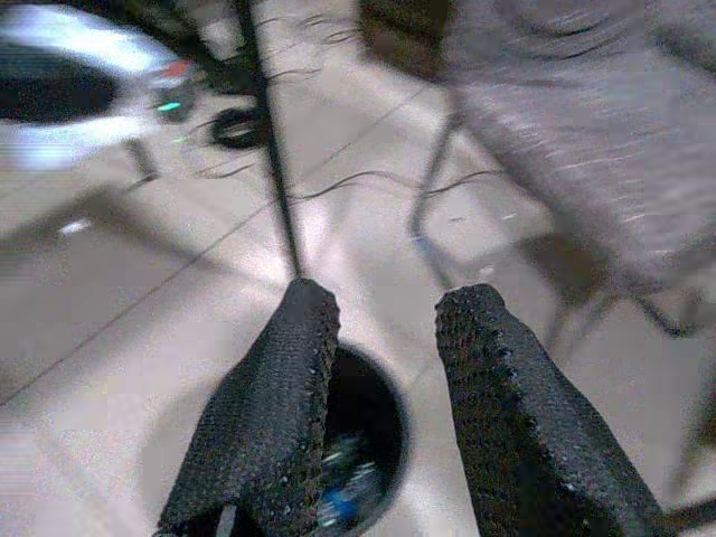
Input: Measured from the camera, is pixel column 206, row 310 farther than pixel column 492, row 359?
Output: yes
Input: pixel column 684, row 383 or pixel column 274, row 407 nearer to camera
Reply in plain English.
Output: Pixel column 274, row 407, by the look of it.
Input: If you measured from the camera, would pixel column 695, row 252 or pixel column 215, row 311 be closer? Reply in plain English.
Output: Going with pixel column 695, row 252.
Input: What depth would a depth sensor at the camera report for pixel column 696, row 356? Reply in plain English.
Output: Maybe 83.6 cm.
